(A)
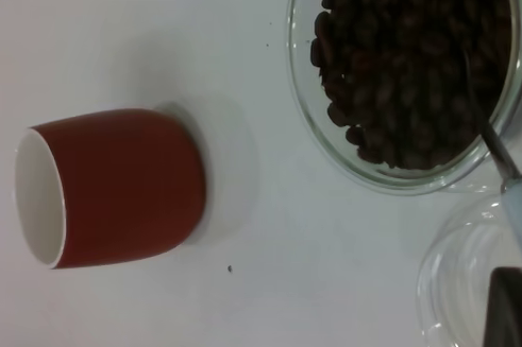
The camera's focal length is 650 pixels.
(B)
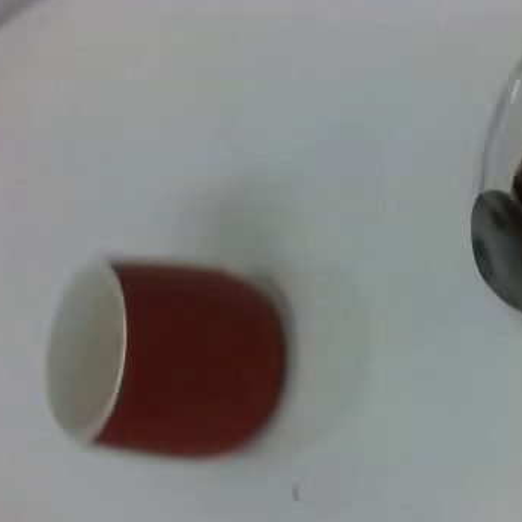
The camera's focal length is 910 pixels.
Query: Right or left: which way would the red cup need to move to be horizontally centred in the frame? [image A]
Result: right
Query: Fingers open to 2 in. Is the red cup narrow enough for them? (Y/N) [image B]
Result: N
